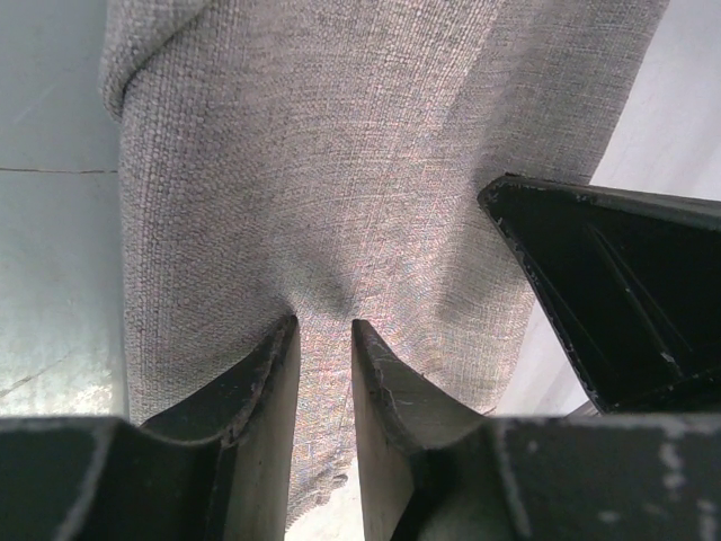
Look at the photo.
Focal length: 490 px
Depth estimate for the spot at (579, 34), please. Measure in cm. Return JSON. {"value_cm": 15.0}
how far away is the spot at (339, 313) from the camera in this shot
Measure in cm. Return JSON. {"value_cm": 15.4}
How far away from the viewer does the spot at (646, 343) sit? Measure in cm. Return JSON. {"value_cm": 14.1}
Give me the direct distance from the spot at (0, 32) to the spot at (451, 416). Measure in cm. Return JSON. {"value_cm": 9.2}
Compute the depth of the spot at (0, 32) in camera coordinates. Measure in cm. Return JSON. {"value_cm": 7.1}
